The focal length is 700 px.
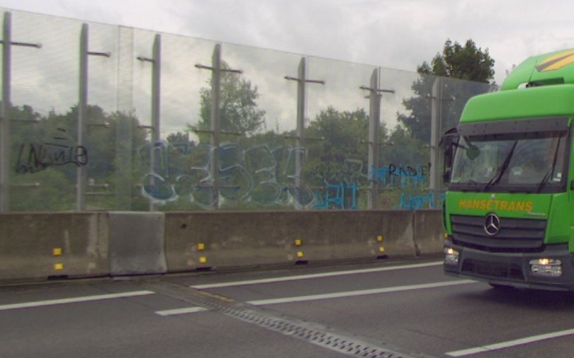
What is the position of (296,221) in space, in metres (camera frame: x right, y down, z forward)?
(0.22, 0.79, 13.83)

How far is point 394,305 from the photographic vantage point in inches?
352

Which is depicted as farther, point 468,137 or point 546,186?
point 468,137

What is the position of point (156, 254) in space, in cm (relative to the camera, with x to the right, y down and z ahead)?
(-213, 123, 1237)

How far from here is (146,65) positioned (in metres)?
13.5

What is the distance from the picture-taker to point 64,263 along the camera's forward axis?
11612 mm

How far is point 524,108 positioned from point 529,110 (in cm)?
12

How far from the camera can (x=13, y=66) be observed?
40.9ft

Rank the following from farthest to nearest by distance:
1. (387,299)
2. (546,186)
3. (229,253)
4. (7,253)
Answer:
(229,253)
(7,253)
(387,299)
(546,186)

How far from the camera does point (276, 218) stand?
44.6 ft

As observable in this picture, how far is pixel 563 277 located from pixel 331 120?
154ft

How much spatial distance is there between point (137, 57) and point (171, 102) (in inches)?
38.9

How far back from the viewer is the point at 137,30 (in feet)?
44.1

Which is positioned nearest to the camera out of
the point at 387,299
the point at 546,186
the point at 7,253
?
the point at 546,186

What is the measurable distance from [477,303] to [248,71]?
728 centimetres

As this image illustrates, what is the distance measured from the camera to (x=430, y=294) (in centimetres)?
995

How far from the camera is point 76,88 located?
12.8 metres

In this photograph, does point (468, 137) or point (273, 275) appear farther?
point (273, 275)

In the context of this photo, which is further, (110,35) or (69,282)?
(110,35)

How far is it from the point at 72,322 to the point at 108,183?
498 centimetres

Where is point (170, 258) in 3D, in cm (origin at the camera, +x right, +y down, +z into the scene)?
(-192, 131, 1246)

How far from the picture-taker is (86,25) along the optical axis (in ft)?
42.4

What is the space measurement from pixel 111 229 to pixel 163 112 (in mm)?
2667
